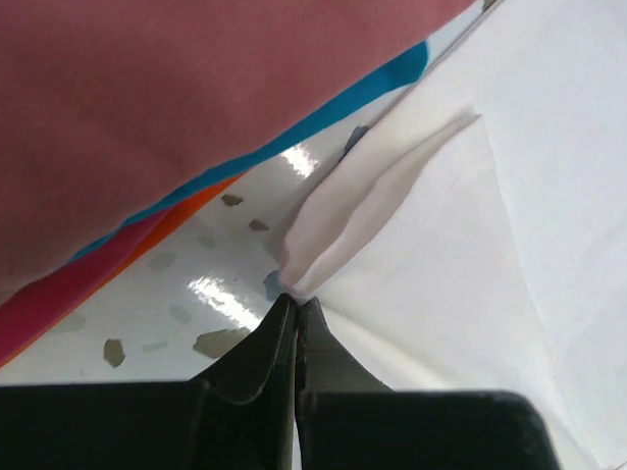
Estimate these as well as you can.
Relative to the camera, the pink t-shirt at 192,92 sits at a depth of 7.5 cm.
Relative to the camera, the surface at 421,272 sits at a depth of 20.5 cm.
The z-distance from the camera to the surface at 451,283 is 21.4 cm.
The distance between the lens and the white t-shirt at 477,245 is 21.4 cm.
